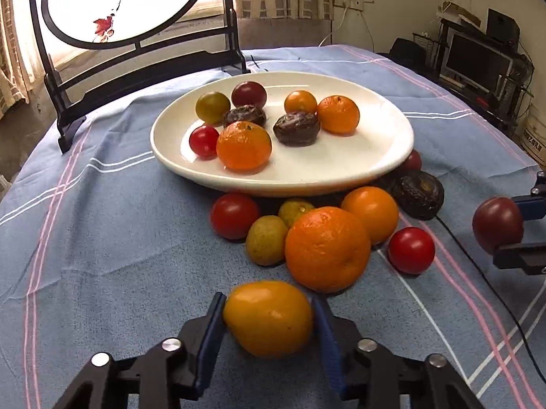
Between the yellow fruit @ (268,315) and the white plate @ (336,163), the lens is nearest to the yellow fruit.
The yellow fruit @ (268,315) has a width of 4 cm.
